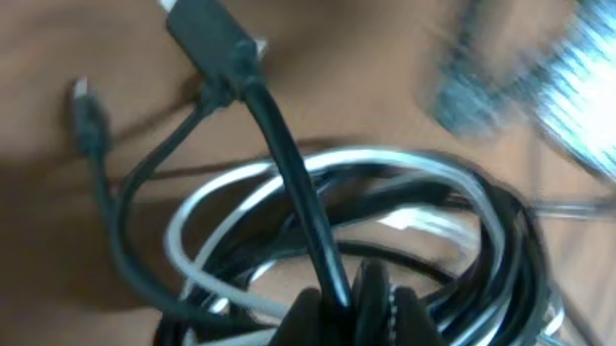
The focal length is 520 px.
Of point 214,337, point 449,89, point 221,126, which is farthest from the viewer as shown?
point 221,126

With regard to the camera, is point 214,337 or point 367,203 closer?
point 214,337

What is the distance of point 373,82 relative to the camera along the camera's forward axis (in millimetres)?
245

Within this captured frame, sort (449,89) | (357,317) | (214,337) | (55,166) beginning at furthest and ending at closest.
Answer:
(55,166), (214,337), (449,89), (357,317)

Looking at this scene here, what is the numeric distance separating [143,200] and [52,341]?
5.3cm

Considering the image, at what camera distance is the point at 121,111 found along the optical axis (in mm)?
207

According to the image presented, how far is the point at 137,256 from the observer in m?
0.19

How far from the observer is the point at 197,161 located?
0.691 feet

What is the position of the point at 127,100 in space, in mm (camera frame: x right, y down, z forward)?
(-69, -29, 209)

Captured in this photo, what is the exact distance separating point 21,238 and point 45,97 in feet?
0.17

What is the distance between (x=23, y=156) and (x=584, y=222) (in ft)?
0.83

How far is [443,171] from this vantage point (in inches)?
8.43

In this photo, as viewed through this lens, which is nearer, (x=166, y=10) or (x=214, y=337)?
(x=214, y=337)

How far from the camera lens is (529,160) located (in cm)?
26.1

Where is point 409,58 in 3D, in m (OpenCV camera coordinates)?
(0.051, -0.057, 0.255)

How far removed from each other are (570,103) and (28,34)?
19.7 centimetres

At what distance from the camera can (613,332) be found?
0.25m

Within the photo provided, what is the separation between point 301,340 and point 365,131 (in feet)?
0.55

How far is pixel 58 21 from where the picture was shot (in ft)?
0.69

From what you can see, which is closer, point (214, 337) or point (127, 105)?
point (214, 337)

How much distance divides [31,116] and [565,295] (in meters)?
0.24

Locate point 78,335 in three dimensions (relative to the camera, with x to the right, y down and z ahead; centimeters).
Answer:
(-7.5, 5.3, 18.4)

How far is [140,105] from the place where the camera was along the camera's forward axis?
0.21 m
